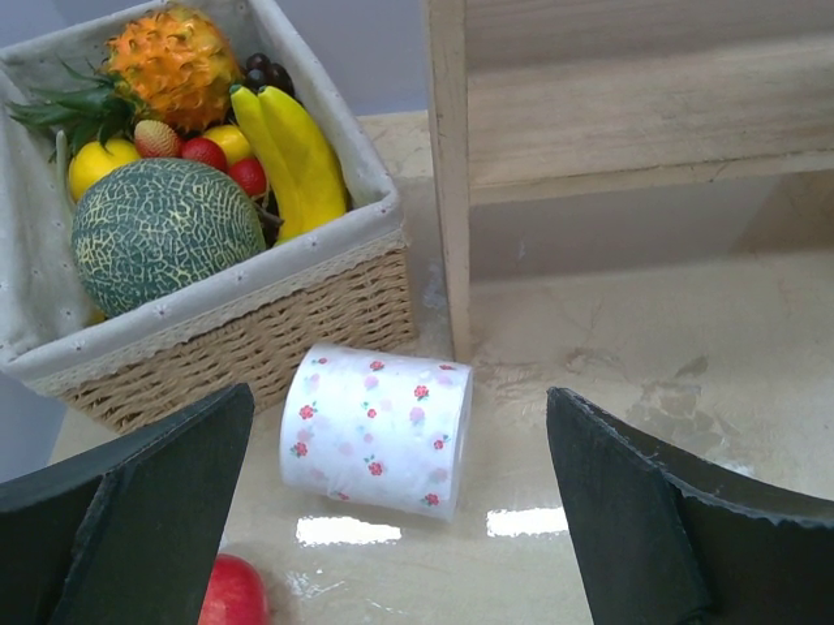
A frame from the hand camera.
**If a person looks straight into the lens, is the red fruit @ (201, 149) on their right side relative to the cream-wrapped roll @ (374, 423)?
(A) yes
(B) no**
A

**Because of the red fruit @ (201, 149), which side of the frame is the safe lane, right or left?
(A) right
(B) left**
A

